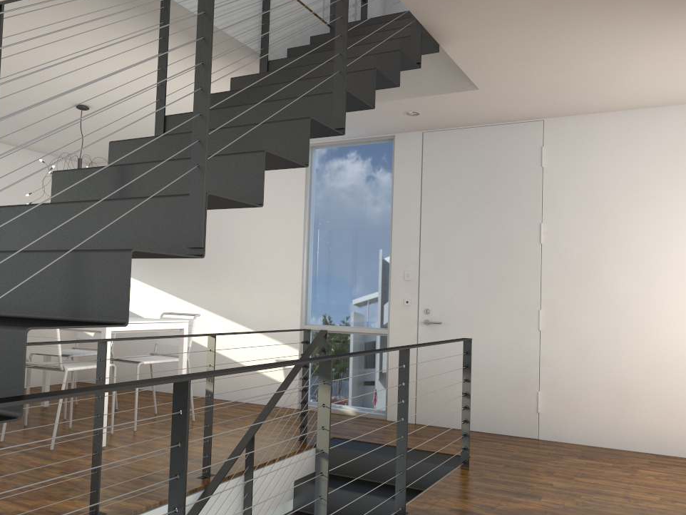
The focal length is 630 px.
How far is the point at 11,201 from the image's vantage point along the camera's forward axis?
18.9 feet

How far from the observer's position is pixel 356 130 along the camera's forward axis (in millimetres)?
4872

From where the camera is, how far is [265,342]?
5.33m

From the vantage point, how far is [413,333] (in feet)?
15.5

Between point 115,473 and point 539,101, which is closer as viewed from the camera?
point 115,473

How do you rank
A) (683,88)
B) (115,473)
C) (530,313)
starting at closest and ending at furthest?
(115,473) < (683,88) < (530,313)

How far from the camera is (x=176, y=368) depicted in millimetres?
5761

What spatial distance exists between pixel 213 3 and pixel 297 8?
224 cm

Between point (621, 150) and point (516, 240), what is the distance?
885mm

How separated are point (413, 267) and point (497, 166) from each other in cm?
96

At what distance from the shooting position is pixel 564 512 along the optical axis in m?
2.74

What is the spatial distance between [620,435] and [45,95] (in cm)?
436

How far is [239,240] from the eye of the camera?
18.1 ft

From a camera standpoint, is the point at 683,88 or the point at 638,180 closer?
the point at 683,88

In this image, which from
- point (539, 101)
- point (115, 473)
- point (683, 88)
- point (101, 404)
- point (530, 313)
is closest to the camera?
point (101, 404)

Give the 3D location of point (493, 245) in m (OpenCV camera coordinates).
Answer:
(1.07, -0.08, 4.48)

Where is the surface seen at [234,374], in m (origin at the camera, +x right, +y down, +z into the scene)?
(-0.93, 1.01, 5.45)

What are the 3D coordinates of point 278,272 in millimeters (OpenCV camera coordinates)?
(-542, 129, 5319)

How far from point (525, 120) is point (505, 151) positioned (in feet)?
0.82

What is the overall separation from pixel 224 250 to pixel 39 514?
10.7ft

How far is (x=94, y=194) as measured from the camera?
217cm

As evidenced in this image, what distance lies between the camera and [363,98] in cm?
255

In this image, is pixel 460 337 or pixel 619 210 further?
pixel 460 337
